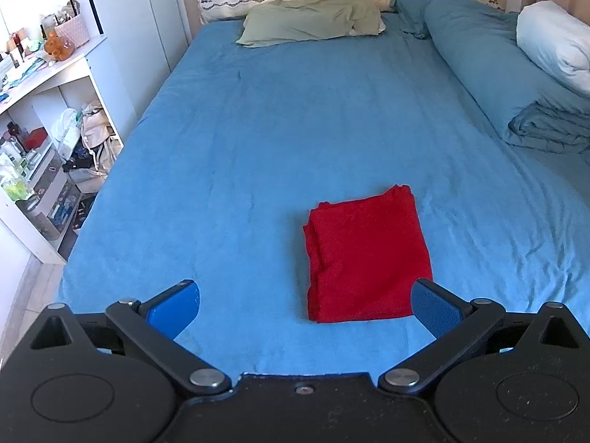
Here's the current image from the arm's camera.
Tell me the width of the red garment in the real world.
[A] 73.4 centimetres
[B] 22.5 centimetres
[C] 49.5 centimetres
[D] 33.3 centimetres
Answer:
B
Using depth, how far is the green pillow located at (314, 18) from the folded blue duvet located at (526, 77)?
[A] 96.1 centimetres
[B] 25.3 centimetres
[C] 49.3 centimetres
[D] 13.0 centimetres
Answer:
A
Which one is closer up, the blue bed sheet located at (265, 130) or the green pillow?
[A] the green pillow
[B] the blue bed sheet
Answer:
B
